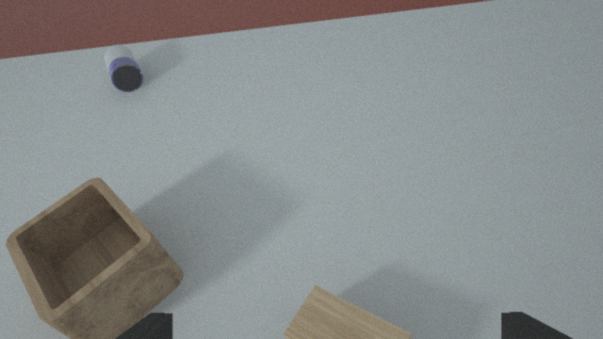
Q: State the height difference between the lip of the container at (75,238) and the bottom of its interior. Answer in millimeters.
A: About 38 mm
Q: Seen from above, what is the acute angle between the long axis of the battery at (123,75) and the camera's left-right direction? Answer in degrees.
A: About 62 degrees
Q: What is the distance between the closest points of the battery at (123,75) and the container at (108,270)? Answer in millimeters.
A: About 191 mm
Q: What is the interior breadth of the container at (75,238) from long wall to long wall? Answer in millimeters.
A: About 56 mm
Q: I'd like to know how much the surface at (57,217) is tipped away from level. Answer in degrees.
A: About 90 degrees
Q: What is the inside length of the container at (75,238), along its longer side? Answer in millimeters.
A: About 78 mm
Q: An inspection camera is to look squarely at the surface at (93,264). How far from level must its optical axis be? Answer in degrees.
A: About 90 degrees
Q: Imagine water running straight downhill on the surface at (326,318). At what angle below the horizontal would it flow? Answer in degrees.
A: About 0 degrees
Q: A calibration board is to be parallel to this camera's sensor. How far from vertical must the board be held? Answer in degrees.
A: About 44 degrees
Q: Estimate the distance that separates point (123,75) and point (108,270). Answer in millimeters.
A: About 282 mm
